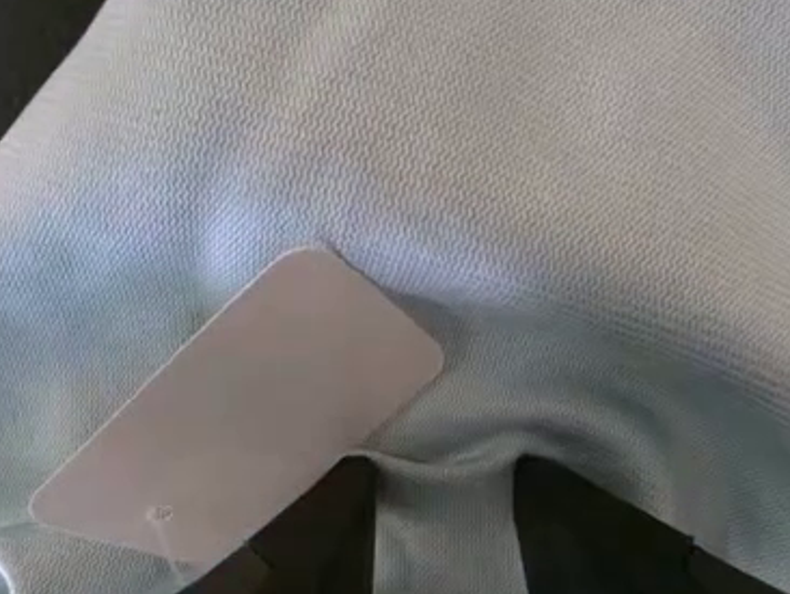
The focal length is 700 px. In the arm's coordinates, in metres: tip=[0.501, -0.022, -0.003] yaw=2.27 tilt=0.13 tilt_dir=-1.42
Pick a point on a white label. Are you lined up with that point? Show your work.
White label: pixel (309, 357)
Spot straight below the gripper: (450, 485)
Offset right in the picture ≈ -0.020 m
Offset up in the picture ≈ 0.022 m
Picture right, in the arm's axes = (cos(yaw), sin(yaw)) = (cos(2.27), sin(2.27)) = (-0.644, 0.765)
Picture up, in the arm's axes = (-sin(yaw), cos(yaw)) = (-0.765, -0.644)
Move = offset right * picture right + offset up * picture up = -0.020 * (-0.644, 0.765) + 0.022 * (-0.765, -0.644) = (-0.004, -0.029) m
New position = tip + move = (0.501, -0.022) + (-0.004, -0.029) = (0.497, -0.051) m
Distance to move = sqrt((-0.004)^2 + (-0.029)^2) = 0.029 m
Lined up (within 0.02 m)? 0.029 >= 0.02, so no
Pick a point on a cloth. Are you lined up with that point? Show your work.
Cloth: pixel (689, 182)
Spot straight below the gripper: (450, 485)
Offset right in the picture ≈ 0.030 m
Offset up in the picture ≈ 0.047 m
Picture right, in the arm's axes = (cos(yaw), sin(yaw)) = (cos(2.27), sin(2.27)) = (-0.644, 0.765)
Picture up, in the arm's axes = (-sin(yaw), cos(yaw)) = (-0.765, -0.644)
Move = offset right * picture right + offset up * picture up = 0.030 * (-0.644, 0.765) + 0.047 * (-0.765, -0.644) = (-0.055, -0.007) m
New position = tip + move = (0.501, -0.022) + (-0.055, -0.007) = (0.446, -0.029) m
Distance to move = sqrt((-0.055)^2 + (-0.007)^2) = 0.055 m
Lined up (within 0.02 m)? 0.055 >= 0.02, so no
